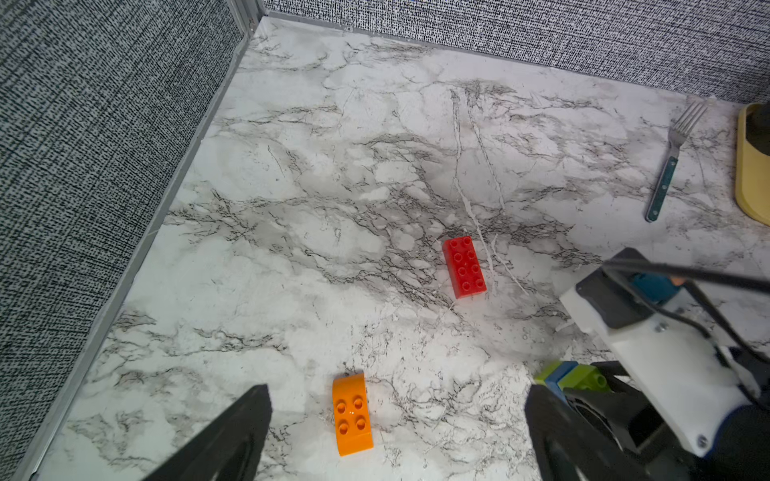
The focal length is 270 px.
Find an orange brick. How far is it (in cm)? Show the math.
Location: (349, 388)
Opposite edges: (334, 417), (368, 412)
Apparent span = √((368 - 334)² + (417 - 412)²) = 34 px
Actual span ≈ 3.1 cm
Depth = focal length × actual span / apparent span = 270 × 3.1 / 34 = 24.6 cm
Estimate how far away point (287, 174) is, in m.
0.344
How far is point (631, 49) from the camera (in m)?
0.427
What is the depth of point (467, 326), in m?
0.299
